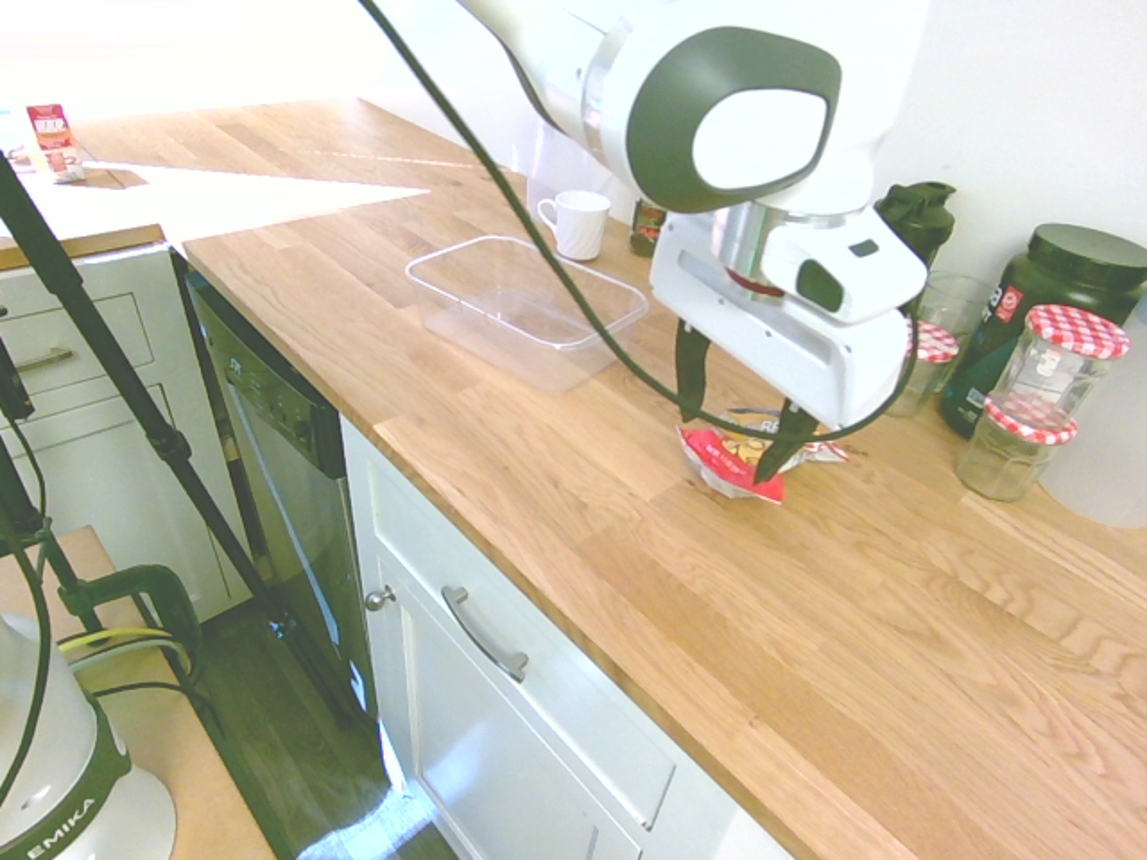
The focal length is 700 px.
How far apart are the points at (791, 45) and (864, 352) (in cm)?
16.9
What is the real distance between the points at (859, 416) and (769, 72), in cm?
21.1
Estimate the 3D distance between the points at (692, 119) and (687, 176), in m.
0.026
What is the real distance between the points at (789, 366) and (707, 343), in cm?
9.0
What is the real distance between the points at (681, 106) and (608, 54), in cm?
6.0
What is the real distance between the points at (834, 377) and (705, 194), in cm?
16.0
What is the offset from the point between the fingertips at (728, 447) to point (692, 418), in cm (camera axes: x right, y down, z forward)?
-2.6, -2.4, 1.9
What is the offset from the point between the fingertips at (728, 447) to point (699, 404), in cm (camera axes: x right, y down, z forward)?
-2.1, -3.6, 1.3
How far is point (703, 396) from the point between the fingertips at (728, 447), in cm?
4.6
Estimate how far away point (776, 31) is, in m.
0.312
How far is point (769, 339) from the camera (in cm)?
46.4
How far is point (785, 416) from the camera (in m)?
0.487
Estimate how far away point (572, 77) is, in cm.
36.6
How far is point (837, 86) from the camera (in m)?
0.322
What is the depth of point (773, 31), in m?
0.310
